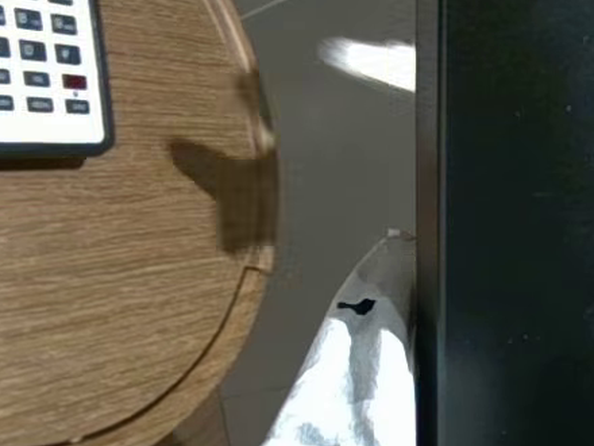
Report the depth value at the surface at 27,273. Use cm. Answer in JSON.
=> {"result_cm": 52.2}
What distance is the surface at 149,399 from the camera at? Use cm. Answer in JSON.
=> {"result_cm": 55.6}
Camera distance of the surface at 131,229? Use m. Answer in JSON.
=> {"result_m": 0.585}
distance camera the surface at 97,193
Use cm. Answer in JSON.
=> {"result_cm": 57.3}
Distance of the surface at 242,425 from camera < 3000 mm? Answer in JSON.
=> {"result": true}
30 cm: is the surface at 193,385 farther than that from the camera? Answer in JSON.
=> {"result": true}
